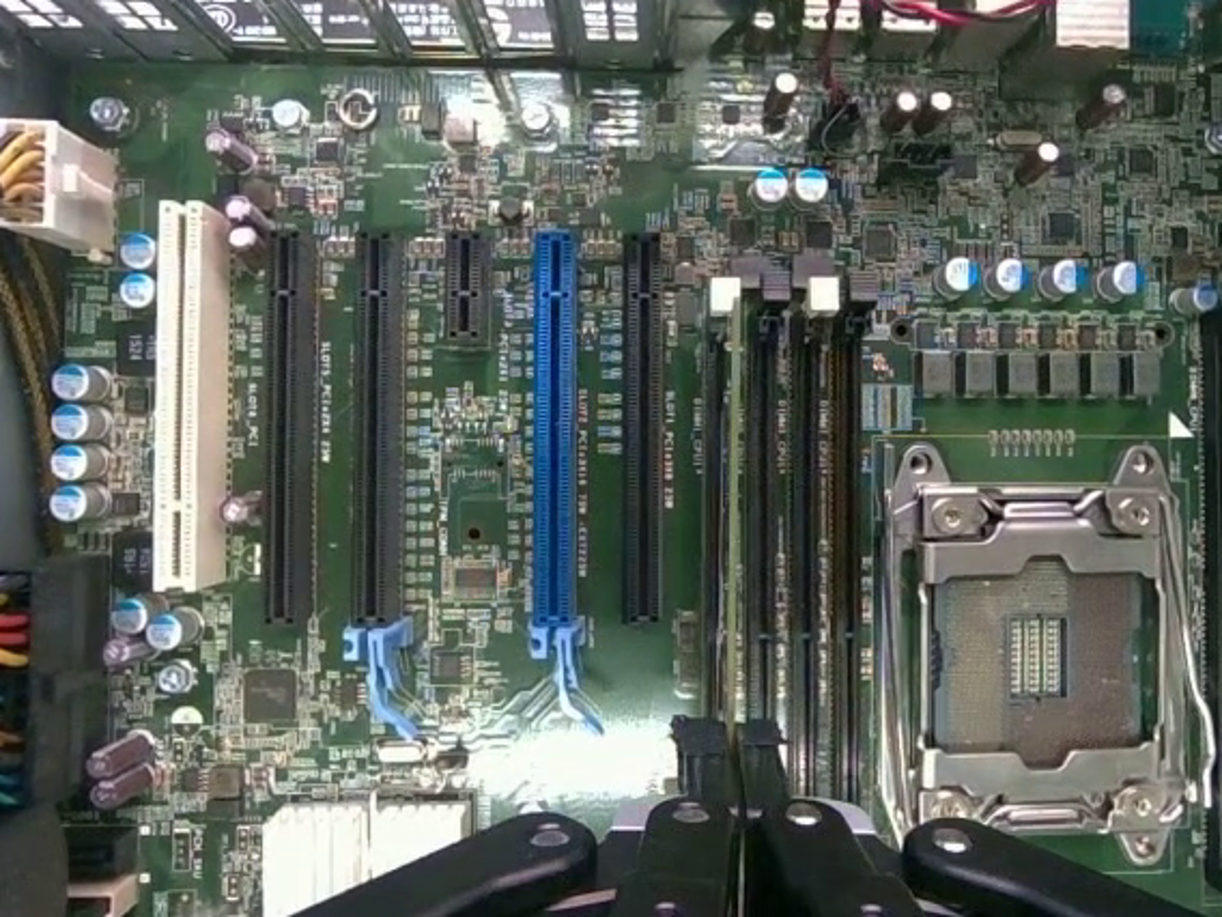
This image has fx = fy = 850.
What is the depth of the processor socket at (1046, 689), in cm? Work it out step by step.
Real size ≈ 8.3 cm
Opposite edges: (1045, 831), (1048, 484)
Size in the image = sqrt((1048 - 1045)^2 + (831 - 484)^2) = 347 px
Depth = focal length * real size / size in the image = 850 * 8.3 / 347 = 20.3 cm
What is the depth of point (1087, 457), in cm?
20.8
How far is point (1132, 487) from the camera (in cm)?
20.7
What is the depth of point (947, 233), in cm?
20.8
